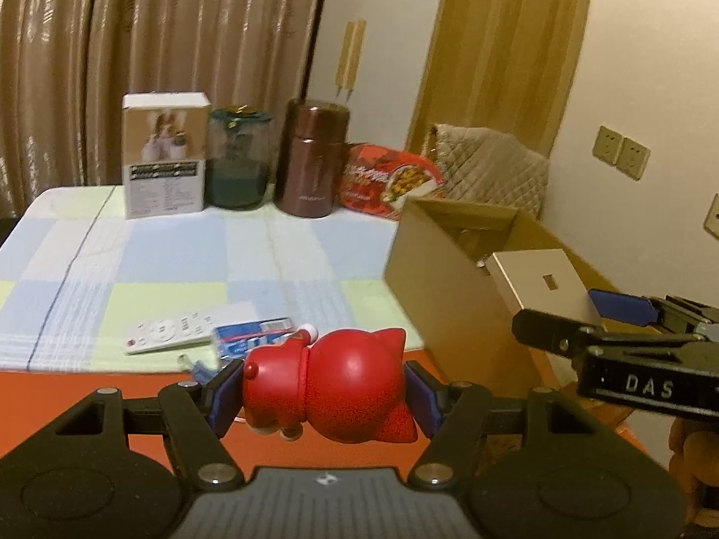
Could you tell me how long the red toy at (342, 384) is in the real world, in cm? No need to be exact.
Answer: ~6 centimetres
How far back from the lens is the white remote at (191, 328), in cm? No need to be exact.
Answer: ~35 centimetres
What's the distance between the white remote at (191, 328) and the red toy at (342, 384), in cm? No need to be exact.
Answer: ~27 centimetres
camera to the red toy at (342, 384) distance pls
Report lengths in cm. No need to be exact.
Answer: ~12 centimetres
